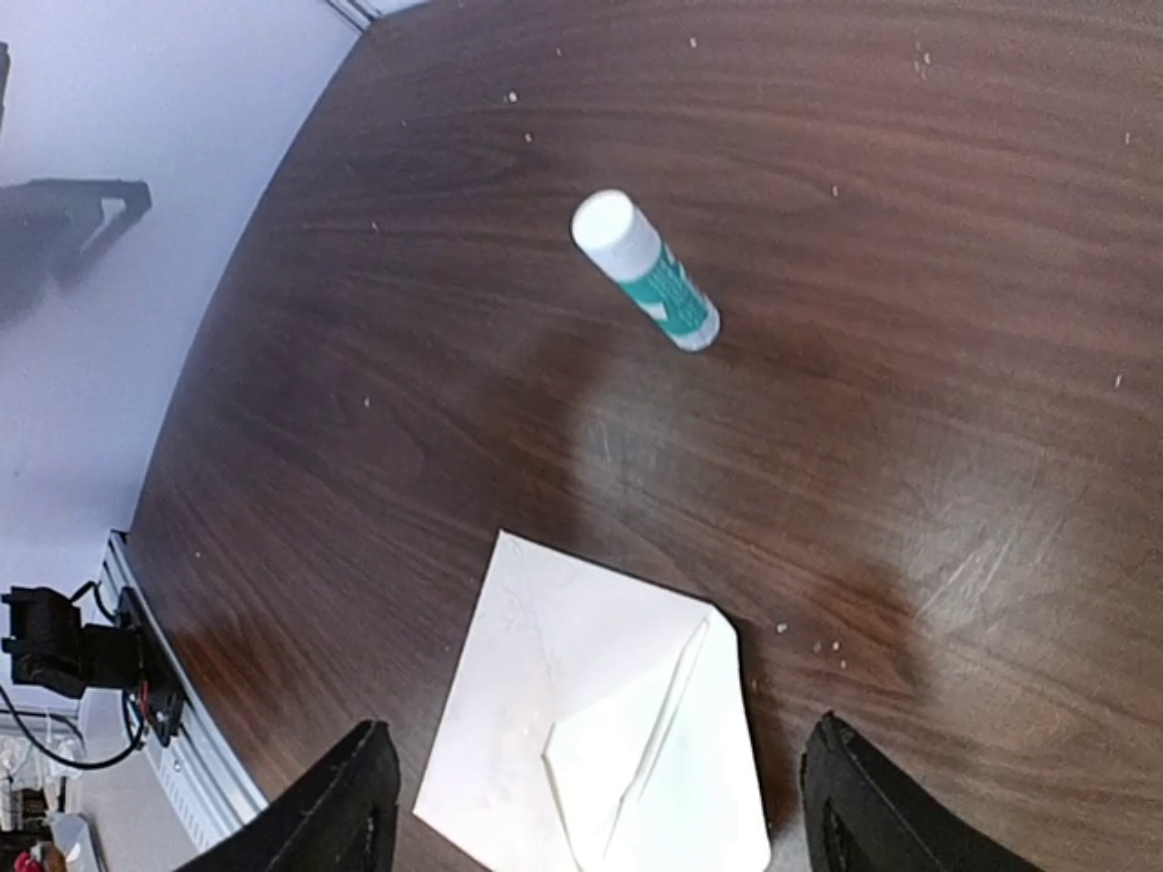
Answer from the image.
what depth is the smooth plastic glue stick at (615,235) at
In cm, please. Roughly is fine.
19
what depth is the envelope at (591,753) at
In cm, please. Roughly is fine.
24
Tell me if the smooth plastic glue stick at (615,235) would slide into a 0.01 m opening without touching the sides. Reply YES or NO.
NO
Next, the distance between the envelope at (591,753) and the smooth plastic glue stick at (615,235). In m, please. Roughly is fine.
0.21
